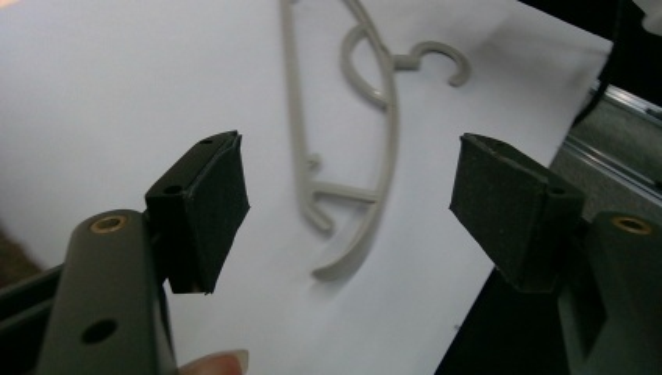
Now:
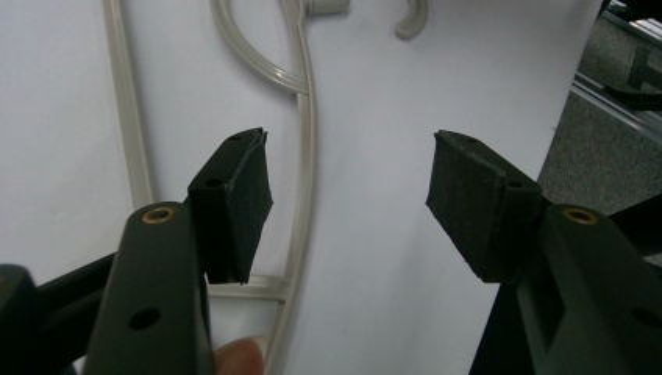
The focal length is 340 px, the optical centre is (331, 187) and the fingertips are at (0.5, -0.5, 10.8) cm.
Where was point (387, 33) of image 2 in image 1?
[443, 81]
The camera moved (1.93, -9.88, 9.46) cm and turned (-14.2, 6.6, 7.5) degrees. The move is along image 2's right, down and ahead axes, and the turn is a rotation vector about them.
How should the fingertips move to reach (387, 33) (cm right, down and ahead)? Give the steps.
Same point in image 1: (443, 81)
Lens distortion: small
Without the rotation = (443, 81) rotated by (14.2, -6.6, -7.5) degrees = (390, -29)
Shift in y = -29 - 33 = -62 px
Pixels from centre = -29 - 187 = -216 px
Depth = (focal length * move down - pixels from centre * move ahead) / shift = (340 * (-9.88) - (-216) * 9.46) / (-62) = (-3359.2 - (-2043.36)) / (-62) = -1315.84 / (-62) = 21.2 cm
Right of the camera = (x - centre x) * depth / focal length = (387 - 331) * 21.2 / 340 = 3.5 cm
Down from the camera = (y - centre y) * depth / focal length = (33 - 187) * 21.2 / 340 = -9.6 cm
From the fingertips = (right, down, depth) - fingertips = (3.5, -9.6, 21.2) - (0.5, -0.5, 10.8) = (3.0, -9.1, 10.4) cm
Between the fingers? no
